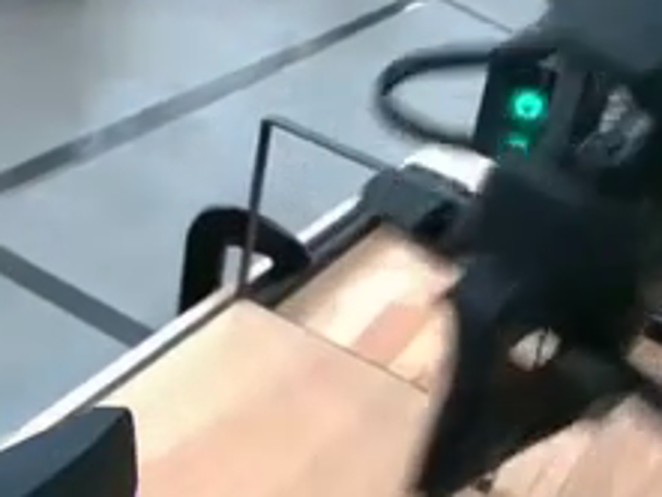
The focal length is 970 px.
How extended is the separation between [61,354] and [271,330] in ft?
4.597

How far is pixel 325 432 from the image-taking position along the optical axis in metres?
0.559

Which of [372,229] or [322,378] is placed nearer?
[322,378]

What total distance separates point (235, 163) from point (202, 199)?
0.223 m

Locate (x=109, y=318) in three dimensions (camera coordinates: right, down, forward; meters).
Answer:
(-0.453, 0.148, 2.049)

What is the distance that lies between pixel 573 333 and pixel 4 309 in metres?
1.849

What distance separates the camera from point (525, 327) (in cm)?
34.8

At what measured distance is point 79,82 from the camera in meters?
2.983

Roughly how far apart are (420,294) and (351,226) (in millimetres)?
93

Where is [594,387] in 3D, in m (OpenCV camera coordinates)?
(0.094, 0.050, 0.338)

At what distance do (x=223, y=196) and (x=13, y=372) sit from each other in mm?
852

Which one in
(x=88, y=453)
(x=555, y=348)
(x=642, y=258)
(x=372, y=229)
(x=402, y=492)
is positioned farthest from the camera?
(x=372, y=229)

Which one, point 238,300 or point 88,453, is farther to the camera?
point 238,300

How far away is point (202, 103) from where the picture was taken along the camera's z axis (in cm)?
299.3

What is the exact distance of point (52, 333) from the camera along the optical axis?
198.7 cm

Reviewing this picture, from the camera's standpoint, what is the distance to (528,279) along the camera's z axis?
12.90 inches

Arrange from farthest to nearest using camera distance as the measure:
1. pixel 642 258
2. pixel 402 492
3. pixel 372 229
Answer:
pixel 372 229 → pixel 402 492 → pixel 642 258

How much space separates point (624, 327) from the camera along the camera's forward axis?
33.8cm

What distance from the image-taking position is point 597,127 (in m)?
0.307

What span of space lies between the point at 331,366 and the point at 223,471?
4.54 inches

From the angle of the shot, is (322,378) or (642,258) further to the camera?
(322,378)

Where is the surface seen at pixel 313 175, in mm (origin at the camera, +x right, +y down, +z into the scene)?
(-43, -199, 2708)

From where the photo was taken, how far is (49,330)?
199.5 cm
